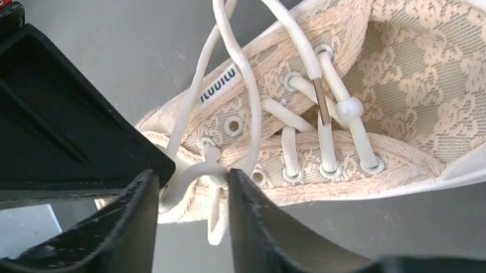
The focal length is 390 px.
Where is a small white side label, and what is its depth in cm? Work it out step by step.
Location: (230, 76)
Opposite edges: (203, 104), (236, 71)
Size in the image = √((236 - 203)² + (104 - 71)²) = 47 px
Real size ≈ 2.2 cm
Distance = focal length × real size / size in the image = 390 × 2.2 / 47 = 18.3 cm
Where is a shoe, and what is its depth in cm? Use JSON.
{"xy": [378, 90], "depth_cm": 15.7}
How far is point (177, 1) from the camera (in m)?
0.270
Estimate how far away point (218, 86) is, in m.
0.180
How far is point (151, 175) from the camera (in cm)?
13.3
